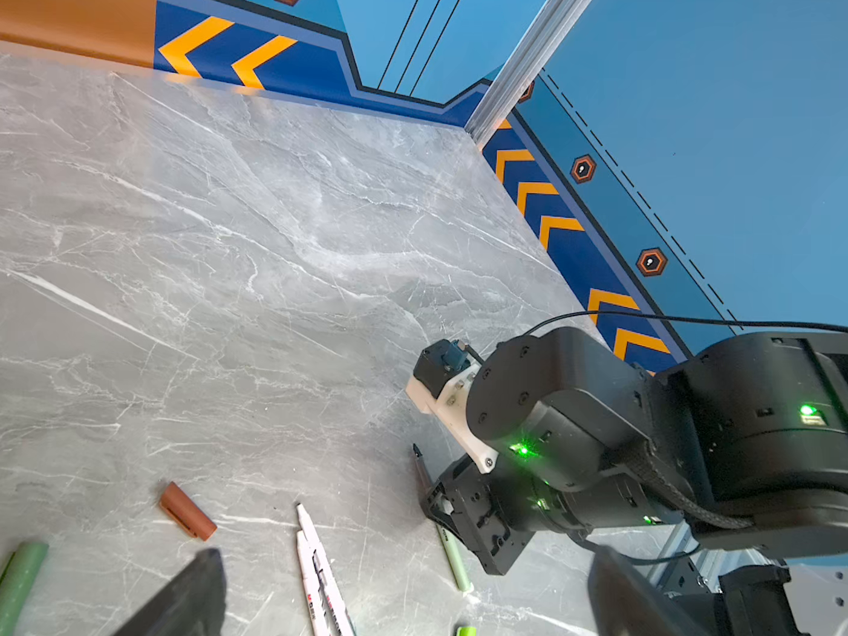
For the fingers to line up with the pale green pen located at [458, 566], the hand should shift 0.045m to the right.
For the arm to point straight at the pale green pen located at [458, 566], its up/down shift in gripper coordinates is 0.234m down.
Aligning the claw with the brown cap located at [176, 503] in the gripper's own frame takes 0.150m to the left and 0.121m down.
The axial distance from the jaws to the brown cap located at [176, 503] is 0.133m.
